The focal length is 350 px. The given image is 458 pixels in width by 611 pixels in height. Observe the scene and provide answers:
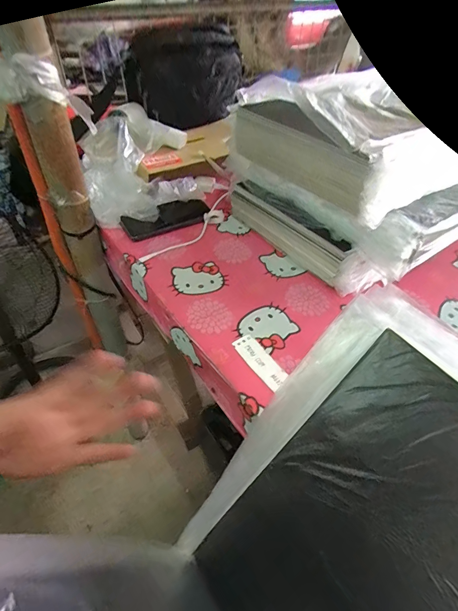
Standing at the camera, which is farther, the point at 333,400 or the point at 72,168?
the point at 72,168

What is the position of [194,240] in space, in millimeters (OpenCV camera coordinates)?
(-61, -115, 620)

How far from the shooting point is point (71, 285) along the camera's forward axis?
2.415ft

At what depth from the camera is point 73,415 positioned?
25.8 centimetres

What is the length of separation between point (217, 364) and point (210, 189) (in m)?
0.436

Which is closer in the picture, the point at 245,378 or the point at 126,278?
the point at 245,378

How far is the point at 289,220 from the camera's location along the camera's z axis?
0.577 metres

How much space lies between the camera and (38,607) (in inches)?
6.72

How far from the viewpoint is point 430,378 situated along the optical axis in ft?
0.851

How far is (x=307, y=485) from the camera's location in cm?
32.4

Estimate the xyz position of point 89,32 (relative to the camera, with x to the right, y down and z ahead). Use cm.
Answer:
(-44.1, -86.2, 110.9)

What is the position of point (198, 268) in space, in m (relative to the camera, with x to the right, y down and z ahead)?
(-0.050, -0.060, 0.572)

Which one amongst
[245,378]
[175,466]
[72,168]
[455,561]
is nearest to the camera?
[455,561]

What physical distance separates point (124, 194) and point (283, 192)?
0.286 meters

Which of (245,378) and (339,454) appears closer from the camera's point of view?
(339,454)

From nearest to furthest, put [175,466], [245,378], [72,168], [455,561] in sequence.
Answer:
[455,561], [245,378], [72,168], [175,466]

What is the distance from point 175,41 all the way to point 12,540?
0.786 m

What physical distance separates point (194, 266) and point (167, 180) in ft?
0.679

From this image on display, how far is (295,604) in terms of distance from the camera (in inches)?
13.26

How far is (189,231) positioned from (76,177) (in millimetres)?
212

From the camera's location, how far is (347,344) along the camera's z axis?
29.9 centimetres

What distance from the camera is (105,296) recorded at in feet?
2.493

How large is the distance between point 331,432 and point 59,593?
8.65 inches
